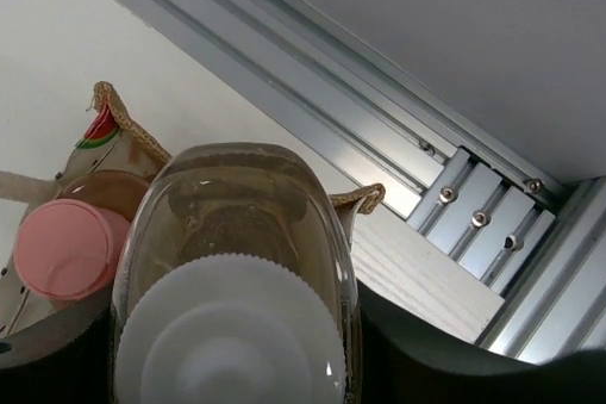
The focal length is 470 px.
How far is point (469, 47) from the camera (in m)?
0.314
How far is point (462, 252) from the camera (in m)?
0.346
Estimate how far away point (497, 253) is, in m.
0.346
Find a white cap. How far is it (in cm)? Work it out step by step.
Location: (231, 374)
Opposite edges: (114, 372), (344, 372)
Size in the image = 344 - 114 = 230 px
Actual size ~ 3.7 cm
Depth = focal length * actual size / size in the image = 470 * 3.7 / 230 = 7.6 cm
